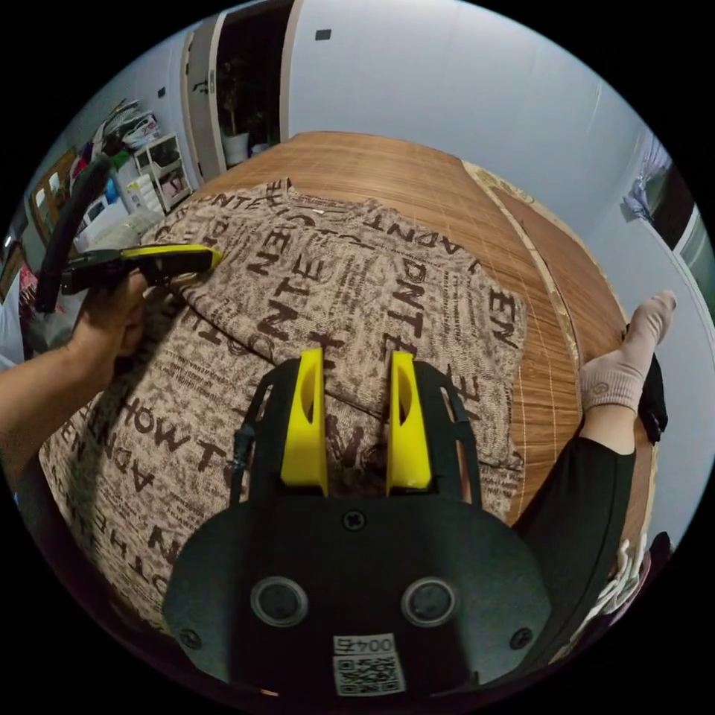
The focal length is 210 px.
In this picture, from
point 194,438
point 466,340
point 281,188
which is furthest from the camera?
point 281,188

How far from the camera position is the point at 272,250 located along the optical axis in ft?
0.689

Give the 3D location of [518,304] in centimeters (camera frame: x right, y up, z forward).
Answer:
(19.5, 7.3, 20.6)

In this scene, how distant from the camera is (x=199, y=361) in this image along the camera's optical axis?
16.3cm

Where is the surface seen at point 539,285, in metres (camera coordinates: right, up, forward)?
(0.334, 0.145, 0.285)

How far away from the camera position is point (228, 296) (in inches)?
7.09

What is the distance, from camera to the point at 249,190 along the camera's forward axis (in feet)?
0.889

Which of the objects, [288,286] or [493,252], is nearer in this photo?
[288,286]

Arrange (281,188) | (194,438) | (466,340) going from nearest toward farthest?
(194,438) → (466,340) → (281,188)

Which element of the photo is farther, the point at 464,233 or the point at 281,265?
the point at 464,233

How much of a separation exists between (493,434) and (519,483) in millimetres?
89

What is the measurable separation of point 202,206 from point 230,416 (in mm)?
387

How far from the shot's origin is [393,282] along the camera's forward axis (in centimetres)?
21.5

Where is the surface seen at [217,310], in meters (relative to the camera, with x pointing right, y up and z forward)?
(-0.138, 0.051, 0.172)

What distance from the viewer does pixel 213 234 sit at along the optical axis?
21.4 cm

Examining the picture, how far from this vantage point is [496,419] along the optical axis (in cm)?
15.6

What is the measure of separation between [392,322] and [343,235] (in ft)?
0.503

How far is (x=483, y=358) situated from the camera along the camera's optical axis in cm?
18.4

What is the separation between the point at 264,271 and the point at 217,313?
0.067 metres

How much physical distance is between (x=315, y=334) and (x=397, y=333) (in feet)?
0.246

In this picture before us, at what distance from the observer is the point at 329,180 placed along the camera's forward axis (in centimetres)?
34.0

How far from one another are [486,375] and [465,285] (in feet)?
0.374

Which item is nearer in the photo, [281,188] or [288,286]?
[288,286]
